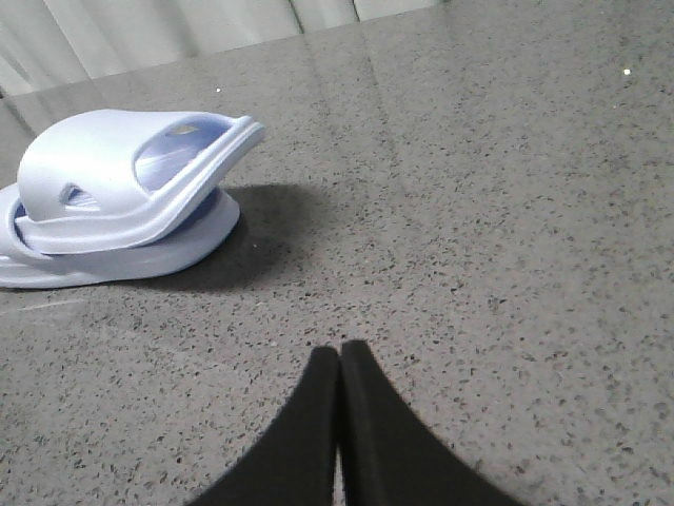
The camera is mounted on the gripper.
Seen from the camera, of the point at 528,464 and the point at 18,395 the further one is the point at 18,395.
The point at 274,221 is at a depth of 33.1 cm.
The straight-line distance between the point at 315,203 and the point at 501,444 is 19.3 cm.
